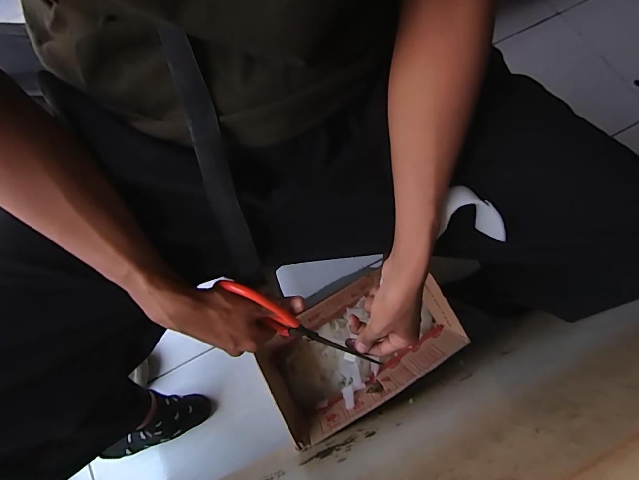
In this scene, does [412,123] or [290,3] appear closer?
[290,3]

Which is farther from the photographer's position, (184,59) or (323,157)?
(323,157)

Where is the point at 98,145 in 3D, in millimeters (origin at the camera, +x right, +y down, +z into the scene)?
(-183, -79, 308)

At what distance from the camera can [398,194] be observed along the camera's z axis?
1.119 feet

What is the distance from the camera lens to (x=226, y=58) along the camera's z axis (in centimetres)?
26.6

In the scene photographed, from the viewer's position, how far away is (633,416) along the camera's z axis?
157 millimetres

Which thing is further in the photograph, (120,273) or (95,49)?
(120,273)

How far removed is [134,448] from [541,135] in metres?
0.853

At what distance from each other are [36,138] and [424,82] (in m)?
0.298

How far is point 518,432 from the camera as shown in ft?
0.687

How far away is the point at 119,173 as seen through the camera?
316 mm

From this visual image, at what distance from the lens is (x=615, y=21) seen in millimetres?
1056

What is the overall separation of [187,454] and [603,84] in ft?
4.597

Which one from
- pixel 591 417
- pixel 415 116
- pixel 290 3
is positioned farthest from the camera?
pixel 415 116

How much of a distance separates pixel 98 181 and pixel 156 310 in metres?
0.124

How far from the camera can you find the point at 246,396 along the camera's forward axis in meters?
0.793

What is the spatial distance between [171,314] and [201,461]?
0.551 m

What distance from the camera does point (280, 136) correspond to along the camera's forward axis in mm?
315

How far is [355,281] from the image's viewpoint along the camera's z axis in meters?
0.593

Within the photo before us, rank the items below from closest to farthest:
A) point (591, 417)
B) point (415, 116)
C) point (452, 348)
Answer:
point (591, 417) → point (415, 116) → point (452, 348)

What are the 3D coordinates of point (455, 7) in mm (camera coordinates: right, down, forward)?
(95, -161, 251)

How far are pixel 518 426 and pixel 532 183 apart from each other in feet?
0.960

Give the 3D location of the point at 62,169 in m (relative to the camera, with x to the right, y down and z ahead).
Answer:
(-0.200, -0.055, 0.290)
